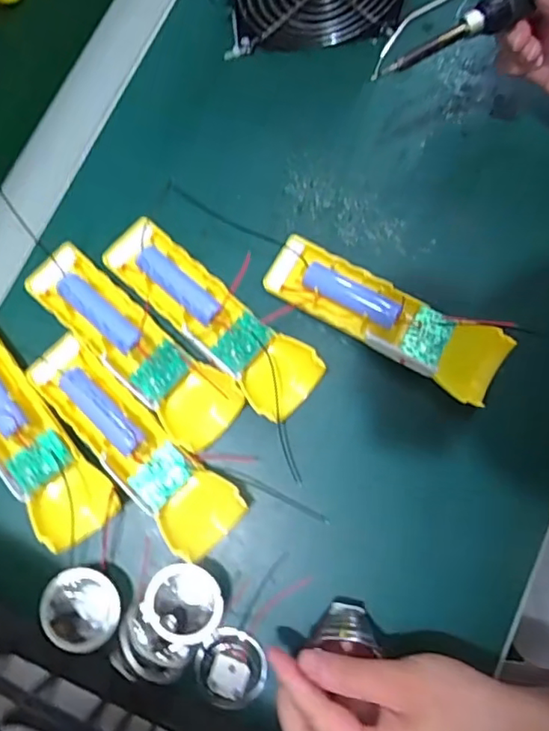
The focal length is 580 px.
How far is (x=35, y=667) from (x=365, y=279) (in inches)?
12.49

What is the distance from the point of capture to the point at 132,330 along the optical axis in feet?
1.207

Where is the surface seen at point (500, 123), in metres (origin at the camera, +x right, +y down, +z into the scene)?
(0.166, -0.178, 0.423)

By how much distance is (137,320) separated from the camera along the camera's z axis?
38.8 centimetres

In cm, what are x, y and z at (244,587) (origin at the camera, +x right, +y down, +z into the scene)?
(-1.9, 14.2, 36.8)

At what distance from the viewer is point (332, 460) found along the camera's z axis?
1.237 feet

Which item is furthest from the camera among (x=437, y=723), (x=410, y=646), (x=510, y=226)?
(x=510, y=226)

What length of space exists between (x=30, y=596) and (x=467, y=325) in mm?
325

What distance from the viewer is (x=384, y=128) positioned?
42.4 centimetres

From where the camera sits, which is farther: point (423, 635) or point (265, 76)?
point (265, 76)

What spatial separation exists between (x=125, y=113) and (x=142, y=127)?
0.058 ft

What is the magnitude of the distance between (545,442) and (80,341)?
0.308 metres

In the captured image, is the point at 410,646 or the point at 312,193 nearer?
the point at 410,646

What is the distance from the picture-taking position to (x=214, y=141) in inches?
16.79

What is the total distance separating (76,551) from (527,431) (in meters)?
0.301

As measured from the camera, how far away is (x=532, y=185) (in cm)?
41.1

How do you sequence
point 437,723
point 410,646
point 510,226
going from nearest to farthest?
point 437,723 < point 410,646 < point 510,226

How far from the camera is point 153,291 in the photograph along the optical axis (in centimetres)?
38.9

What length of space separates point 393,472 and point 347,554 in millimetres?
60

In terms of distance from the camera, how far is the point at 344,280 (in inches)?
14.86

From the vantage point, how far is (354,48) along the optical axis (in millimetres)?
434

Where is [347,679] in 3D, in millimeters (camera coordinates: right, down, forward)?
(39, 169, 309)

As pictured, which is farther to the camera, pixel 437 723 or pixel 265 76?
pixel 265 76
